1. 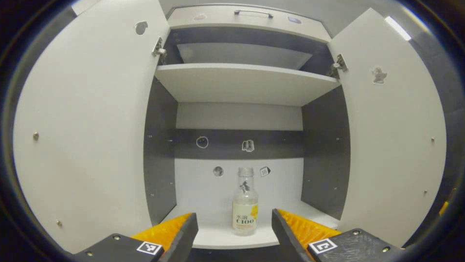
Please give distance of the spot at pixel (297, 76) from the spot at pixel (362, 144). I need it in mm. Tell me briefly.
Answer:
My estimate is 251 mm.
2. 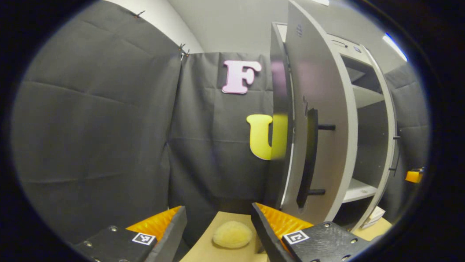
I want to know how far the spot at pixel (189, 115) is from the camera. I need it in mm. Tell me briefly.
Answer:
Approximately 889 mm.
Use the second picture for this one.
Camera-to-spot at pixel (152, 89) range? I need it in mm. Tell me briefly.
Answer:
Close to 714 mm.
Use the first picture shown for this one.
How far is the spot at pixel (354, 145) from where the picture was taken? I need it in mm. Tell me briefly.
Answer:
I'd say 295 mm.
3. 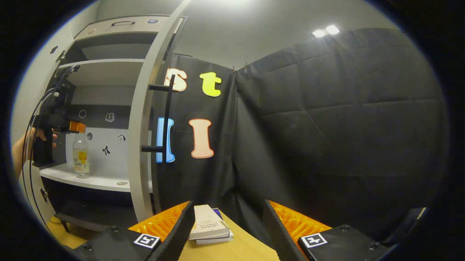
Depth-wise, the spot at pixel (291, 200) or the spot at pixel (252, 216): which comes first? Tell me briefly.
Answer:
It's the spot at pixel (291, 200).
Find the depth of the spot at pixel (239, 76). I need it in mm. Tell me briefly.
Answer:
Looks like 1294 mm.
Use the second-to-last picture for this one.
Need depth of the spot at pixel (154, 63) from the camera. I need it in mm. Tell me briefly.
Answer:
Somewhere near 706 mm.
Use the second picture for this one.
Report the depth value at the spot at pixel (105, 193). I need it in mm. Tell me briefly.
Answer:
The depth is 369 mm.
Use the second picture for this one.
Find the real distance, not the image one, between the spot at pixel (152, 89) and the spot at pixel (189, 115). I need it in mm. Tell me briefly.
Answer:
~314 mm
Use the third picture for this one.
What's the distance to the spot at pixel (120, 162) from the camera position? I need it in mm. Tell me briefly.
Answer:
536 mm.
